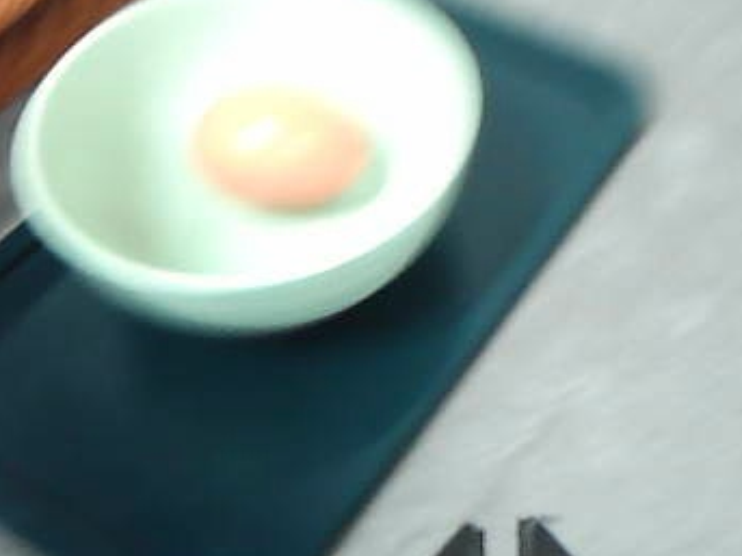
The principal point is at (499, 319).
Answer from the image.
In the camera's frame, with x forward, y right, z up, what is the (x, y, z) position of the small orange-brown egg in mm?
[317, -70, 54]
